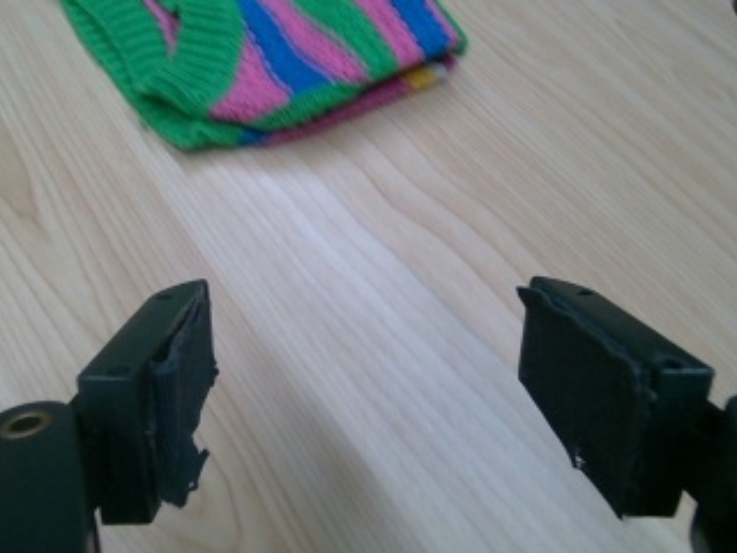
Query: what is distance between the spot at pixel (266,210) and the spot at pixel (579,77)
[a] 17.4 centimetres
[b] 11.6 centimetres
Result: a
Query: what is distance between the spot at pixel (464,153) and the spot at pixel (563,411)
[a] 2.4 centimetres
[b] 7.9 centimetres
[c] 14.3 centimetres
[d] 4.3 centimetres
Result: c
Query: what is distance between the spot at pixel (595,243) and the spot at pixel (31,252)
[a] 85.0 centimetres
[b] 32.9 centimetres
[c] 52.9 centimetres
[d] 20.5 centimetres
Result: d
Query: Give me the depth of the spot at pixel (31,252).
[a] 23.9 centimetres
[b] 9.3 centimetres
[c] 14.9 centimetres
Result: c
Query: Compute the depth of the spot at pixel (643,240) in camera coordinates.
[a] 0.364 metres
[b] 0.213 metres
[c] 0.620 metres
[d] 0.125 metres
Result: b
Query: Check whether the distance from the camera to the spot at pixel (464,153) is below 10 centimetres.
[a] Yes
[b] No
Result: b
